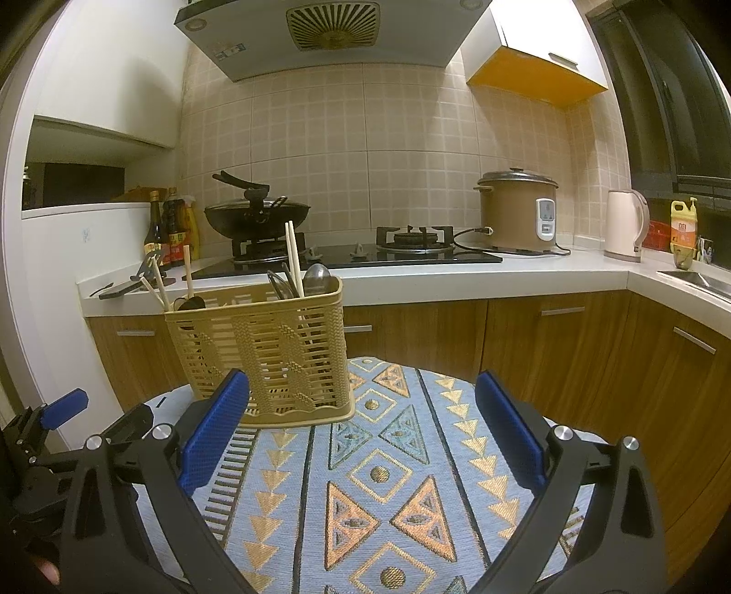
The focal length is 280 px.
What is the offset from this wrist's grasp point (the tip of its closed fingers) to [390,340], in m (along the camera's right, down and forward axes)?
(0.048, 0.042, 0.383)

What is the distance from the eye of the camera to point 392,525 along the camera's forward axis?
160 mm

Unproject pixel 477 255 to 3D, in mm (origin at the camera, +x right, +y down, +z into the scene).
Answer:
(263, -98, 612)

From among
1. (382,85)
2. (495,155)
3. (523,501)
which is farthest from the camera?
(495,155)

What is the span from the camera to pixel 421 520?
0.529ft

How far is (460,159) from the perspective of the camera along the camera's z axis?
0.959 m

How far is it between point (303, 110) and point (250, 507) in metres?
1.155

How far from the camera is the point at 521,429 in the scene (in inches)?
2.67

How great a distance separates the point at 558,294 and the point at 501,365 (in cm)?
20.0

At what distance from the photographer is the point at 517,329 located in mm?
525

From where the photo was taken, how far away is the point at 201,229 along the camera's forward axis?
0.989m

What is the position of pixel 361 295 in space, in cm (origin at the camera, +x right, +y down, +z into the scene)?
(-0.4, -0.3, 47.5)

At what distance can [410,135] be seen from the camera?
932 mm

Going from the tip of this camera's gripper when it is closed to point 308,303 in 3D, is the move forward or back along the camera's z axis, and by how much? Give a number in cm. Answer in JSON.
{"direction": "forward", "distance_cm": 11.0}

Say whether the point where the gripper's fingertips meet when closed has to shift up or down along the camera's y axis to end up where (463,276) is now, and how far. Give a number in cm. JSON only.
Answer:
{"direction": "up", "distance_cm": 7.3}

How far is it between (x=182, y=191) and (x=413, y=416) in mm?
1202

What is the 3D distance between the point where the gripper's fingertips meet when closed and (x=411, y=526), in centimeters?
14.3

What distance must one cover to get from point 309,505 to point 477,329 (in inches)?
17.59

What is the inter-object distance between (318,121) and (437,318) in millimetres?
866

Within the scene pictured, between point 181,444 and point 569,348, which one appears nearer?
point 181,444

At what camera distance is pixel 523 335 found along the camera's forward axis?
1.738 feet

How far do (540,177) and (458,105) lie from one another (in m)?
0.504

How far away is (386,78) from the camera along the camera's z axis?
0.860 m

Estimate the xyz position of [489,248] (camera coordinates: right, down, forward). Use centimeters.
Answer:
(39.5, -15.5, 81.7)

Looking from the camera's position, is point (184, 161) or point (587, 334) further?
point (184, 161)

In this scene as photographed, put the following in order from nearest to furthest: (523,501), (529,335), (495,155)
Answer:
(523,501), (529,335), (495,155)

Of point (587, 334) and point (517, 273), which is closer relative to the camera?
point (517, 273)
